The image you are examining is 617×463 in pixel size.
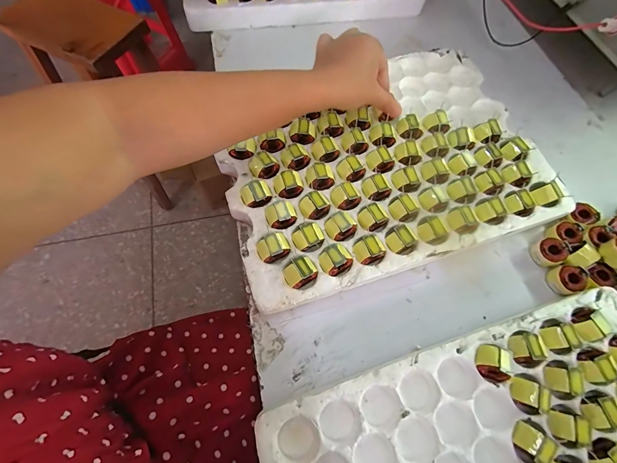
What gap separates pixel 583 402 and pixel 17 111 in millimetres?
485

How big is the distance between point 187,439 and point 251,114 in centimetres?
35.0

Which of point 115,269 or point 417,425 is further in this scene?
point 115,269

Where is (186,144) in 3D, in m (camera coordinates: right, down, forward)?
(-0.100, -0.071, 0.250)

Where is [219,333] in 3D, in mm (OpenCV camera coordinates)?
(-138, 159, 473)

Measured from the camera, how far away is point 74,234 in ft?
3.569

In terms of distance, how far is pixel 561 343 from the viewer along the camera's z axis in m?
0.284

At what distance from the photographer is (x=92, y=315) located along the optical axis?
0.989 m

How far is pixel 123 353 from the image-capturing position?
1.305 ft

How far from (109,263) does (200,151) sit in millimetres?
995

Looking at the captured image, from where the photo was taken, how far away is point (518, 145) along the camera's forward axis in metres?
0.371

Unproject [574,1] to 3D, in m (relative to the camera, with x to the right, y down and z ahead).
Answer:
(0.355, -0.307, 0.408)

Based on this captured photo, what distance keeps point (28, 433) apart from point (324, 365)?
219 millimetres

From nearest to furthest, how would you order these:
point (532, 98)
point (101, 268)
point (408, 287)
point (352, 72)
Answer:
point (352, 72), point (408, 287), point (532, 98), point (101, 268)

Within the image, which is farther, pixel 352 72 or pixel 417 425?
pixel 352 72

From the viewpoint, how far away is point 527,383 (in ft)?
0.885

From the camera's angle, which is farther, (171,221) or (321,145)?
(171,221)

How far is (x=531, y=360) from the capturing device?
0.952 feet

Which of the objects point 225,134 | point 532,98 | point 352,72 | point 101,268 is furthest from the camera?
point 101,268

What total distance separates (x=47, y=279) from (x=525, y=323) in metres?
1.289

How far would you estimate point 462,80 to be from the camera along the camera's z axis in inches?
17.03

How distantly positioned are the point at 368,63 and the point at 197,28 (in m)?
0.318

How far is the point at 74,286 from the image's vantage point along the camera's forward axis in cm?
101.4
